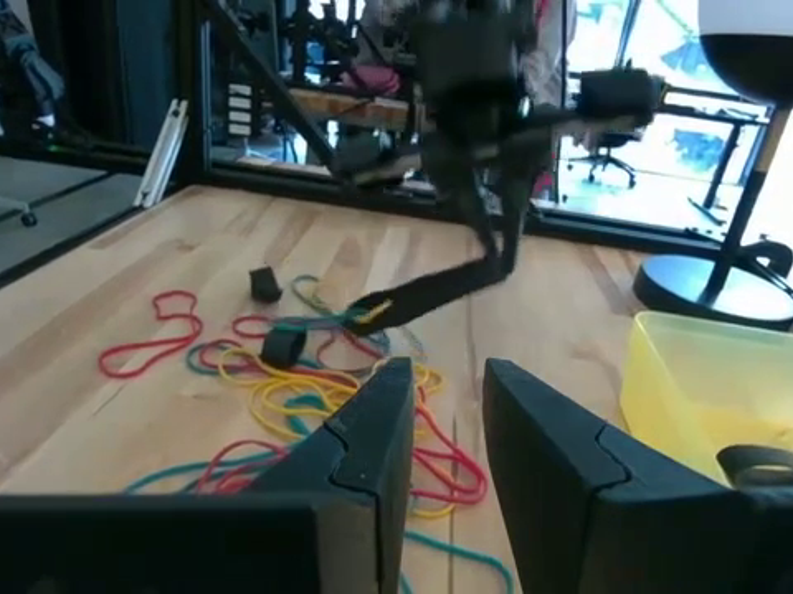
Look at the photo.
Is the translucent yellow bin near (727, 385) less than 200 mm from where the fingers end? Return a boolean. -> false
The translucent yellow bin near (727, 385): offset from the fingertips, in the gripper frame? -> right: 226 mm, down: 147 mm, forward: 252 mm
